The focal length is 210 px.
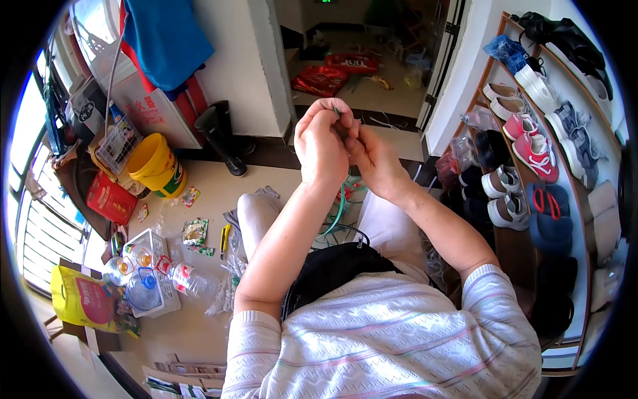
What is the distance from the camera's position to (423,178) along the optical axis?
3.499 feet

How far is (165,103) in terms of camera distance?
0.72 meters

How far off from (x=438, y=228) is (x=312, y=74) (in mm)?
1639

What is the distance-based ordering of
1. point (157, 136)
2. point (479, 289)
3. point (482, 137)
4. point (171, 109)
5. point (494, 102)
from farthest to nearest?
point (157, 136)
point (171, 109)
point (482, 137)
point (494, 102)
point (479, 289)

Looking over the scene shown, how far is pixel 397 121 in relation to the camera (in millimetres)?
1238

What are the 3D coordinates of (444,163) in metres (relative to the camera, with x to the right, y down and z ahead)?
(0.628, -0.151, 0.912)

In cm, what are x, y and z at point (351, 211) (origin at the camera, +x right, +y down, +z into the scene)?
(13.9, 9.0, 96.7)

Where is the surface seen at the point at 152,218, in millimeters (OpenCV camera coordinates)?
(-1119, 170, 996)

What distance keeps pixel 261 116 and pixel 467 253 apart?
1.05 meters

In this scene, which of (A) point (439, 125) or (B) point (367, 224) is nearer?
(B) point (367, 224)

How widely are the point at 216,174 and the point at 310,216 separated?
1.09 m

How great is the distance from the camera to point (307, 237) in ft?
0.85

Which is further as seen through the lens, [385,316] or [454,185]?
[454,185]

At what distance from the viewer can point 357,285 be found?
314mm

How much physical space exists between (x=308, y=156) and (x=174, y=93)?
2.724 feet

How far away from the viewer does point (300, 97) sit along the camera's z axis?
5.077 ft

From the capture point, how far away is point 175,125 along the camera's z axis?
0.82 m

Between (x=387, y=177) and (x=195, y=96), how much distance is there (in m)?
1.02

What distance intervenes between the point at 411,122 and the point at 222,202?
1277 millimetres

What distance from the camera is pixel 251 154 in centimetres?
116.8

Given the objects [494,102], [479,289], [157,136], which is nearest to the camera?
[479,289]

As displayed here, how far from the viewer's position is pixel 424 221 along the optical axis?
25.7 cm

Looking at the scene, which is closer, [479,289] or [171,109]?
[479,289]
